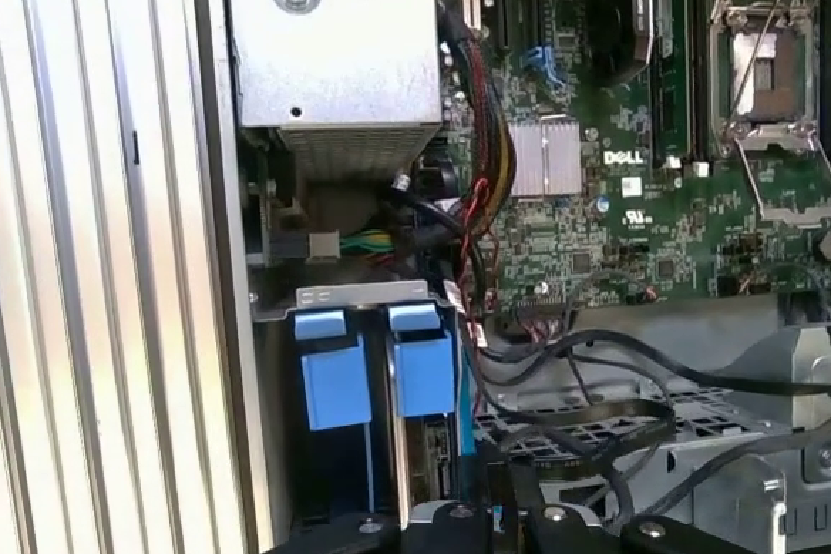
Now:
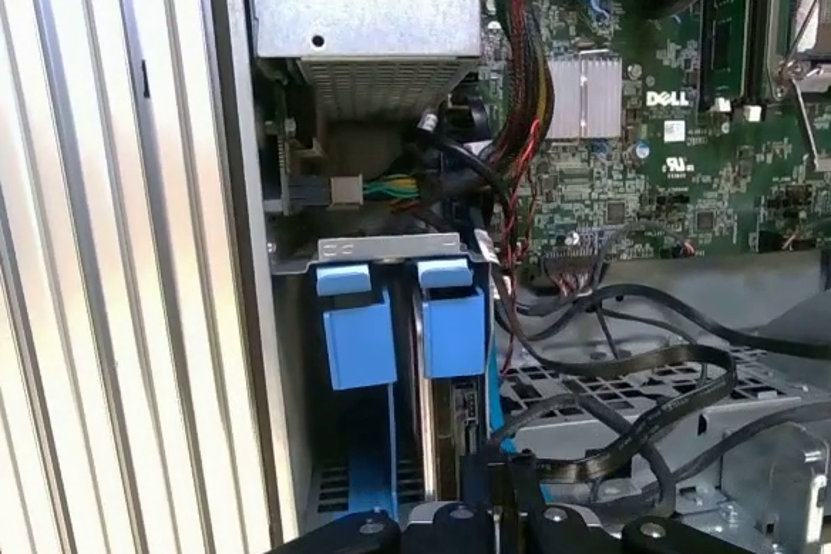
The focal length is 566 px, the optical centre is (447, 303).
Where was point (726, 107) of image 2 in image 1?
[677, 164]
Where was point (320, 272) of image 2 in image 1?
[298, 318]
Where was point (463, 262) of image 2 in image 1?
[431, 307]
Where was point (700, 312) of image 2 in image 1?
[667, 355]
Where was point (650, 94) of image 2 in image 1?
[608, 154]
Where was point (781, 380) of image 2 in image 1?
[746, 418]
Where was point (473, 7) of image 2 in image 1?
[433, 81]
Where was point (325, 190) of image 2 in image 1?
[303, 244]
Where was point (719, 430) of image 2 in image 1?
[687, 466]
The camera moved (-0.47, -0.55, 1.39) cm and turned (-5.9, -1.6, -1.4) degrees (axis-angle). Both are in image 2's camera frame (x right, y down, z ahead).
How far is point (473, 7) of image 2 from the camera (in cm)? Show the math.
Same point in image 1: (433, 81)
Lens distortion: small
Corrected for the turn = (433, 81) rotated by (5.9, 1.6, 1.4) degrees = (455, 11)
Disparity in x = 455 - 473 = -18 px
Pixels from centre = 455 - 447 = 8 px
Depth = (focal length * move right - pixels from centre * move ahead) / disparity = (566 * (-0.47) - 8 * 1.39) / (-18) = (-266.02 - 11.12) / (-18) = -277.14 / (-18) = 15.4 cm
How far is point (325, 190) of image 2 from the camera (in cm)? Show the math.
Same point in image 1: (303, 244)
Lens distortion: small
Corrected for the turn = (303, 244) rotated by (5.9, 1.6, 1.4) degrees = (320, 181)
Disparity in y = 181 - 190 = -9 px, too small to triangulate
Depth by eye ~ 18.3 cm
